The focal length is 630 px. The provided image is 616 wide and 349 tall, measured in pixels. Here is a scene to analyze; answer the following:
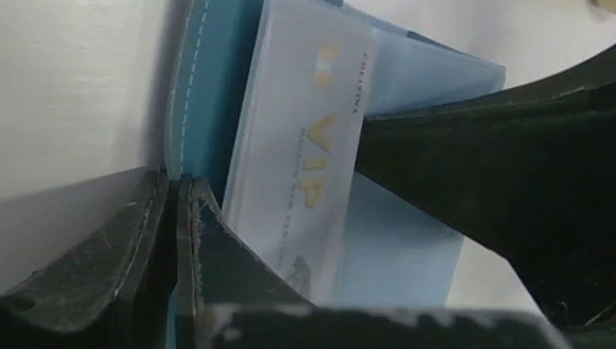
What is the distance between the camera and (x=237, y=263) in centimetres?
9.1

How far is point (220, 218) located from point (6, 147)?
0.149ft

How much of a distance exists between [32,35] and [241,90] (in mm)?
55

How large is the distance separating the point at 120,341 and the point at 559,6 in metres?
0.32

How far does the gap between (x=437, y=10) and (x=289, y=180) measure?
0.355 feet

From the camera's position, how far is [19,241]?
4.85 inches

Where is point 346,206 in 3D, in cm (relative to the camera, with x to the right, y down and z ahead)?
(1.1, 1.0, 19.9)

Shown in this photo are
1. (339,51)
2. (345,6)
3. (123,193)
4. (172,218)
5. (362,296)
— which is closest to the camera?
(172,218)

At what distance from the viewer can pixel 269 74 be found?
0.502ft

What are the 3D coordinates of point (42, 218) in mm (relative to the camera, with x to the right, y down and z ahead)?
(-56, 10, 126)

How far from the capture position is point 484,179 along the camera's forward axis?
0.21 metres

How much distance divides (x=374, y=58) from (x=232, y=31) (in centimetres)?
5.0

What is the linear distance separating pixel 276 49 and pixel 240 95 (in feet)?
0.05

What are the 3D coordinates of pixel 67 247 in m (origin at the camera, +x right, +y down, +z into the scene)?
(-0.053, 0.016, 0.133)

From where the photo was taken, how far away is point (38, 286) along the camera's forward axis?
0.08m

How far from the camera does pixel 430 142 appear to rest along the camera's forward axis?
0.20 metres

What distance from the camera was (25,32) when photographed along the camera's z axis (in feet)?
0.37

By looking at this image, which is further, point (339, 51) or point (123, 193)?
point (339, 51)

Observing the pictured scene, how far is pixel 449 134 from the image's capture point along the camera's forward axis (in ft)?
0.65

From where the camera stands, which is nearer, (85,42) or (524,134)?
(85,42)

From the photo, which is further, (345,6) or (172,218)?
(345,6)

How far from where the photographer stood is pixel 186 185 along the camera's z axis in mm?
132

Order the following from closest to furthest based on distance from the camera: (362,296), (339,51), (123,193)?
(123,193) < (339,51) < (362,296)
